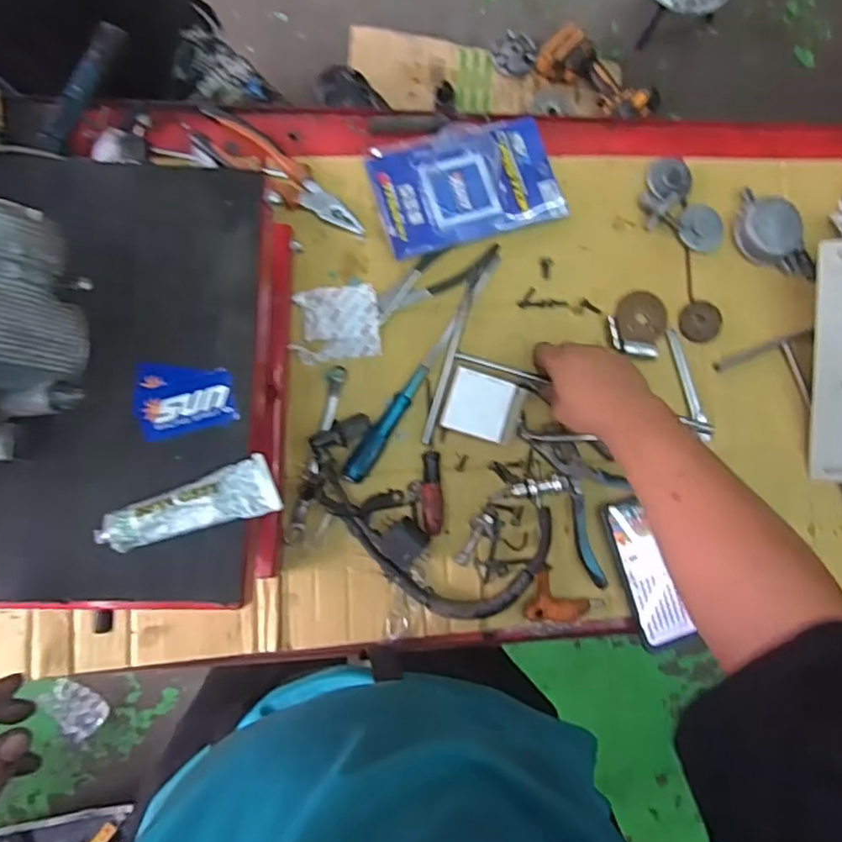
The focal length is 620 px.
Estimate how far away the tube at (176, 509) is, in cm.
46.6
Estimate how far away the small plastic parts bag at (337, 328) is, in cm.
65.6
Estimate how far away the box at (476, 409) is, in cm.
66.2
